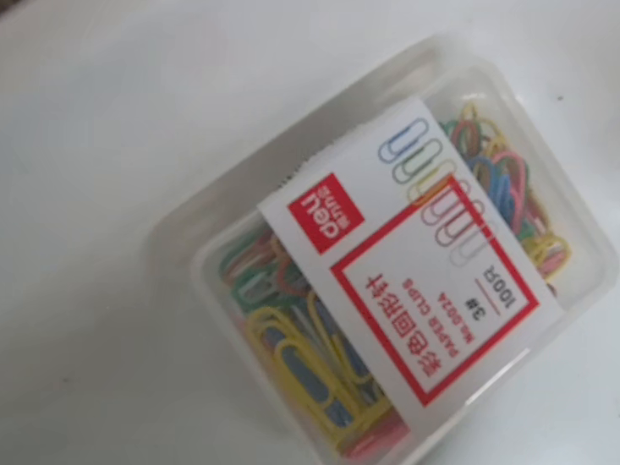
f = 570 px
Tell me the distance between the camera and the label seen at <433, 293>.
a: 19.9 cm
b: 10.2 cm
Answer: b
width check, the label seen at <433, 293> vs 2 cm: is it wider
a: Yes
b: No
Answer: a
